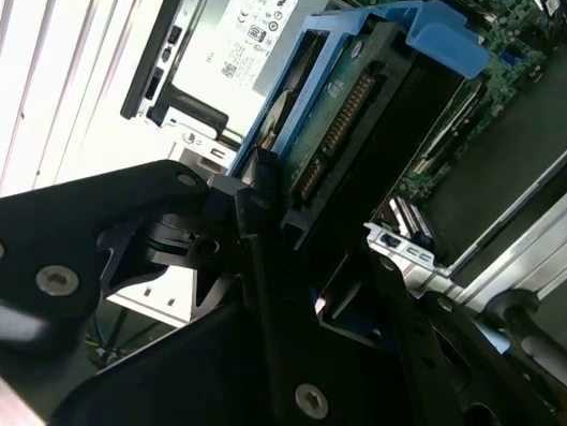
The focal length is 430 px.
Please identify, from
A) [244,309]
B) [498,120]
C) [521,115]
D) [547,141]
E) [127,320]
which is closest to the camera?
[244,309]

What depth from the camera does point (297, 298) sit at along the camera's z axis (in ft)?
0.28

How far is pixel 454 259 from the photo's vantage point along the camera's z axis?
0.41 meters

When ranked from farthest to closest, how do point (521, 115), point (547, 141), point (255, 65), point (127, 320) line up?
point (127, 320) > point (521, 115) > point (547, 141) > point (255, 65)

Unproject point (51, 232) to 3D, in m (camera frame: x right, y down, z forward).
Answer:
(-0.042, 0.003, 0.075)

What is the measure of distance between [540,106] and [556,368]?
38.5 cm

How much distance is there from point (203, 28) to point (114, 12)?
0.20 metres

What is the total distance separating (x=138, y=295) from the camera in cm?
66.2

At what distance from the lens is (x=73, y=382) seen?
6.4 centimetres

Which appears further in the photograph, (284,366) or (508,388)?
(508,388)

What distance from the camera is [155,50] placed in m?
0.31

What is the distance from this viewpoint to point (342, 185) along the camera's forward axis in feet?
0.37

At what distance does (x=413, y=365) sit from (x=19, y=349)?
6.9 centimetres

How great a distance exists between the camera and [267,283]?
0.276 ft

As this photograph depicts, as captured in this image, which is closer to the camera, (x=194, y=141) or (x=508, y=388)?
(x=508, y=388)

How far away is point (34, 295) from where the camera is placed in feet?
0.21

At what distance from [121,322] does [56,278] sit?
1.68m

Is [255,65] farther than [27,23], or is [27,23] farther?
[27,23]

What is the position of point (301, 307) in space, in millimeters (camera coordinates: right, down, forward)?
(4, 18, 83)

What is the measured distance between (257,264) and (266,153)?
7.2 centimetres

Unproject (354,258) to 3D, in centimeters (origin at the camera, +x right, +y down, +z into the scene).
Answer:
(2.1, 1.3, 12.8)

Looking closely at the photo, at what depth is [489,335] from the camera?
66.1 cm
